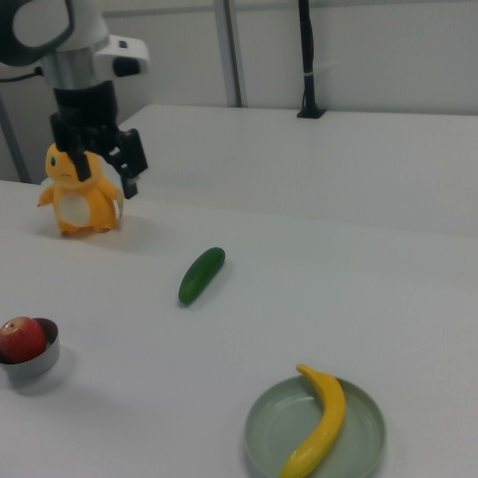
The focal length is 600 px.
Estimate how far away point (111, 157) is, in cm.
80.2
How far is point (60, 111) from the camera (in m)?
0.773
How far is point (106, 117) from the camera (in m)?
0.774
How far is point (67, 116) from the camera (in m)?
0.766
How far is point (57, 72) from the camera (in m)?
0.720
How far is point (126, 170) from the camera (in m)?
0.810
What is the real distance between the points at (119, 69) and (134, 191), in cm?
17.3
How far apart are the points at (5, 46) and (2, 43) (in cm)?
0.4
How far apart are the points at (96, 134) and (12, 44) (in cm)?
19.7
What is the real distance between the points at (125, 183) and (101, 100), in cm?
12.1
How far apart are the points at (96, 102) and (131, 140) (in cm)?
6.6
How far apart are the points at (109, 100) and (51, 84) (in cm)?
7.3
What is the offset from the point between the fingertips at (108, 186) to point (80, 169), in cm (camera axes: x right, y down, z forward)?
-4.1, -2.5, 0.4
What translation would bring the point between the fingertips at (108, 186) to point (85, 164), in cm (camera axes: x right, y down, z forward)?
-3.5, -3.3, 0.9
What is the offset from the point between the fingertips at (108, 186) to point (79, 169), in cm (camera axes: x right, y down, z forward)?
-4.2, -2.5, 0.2
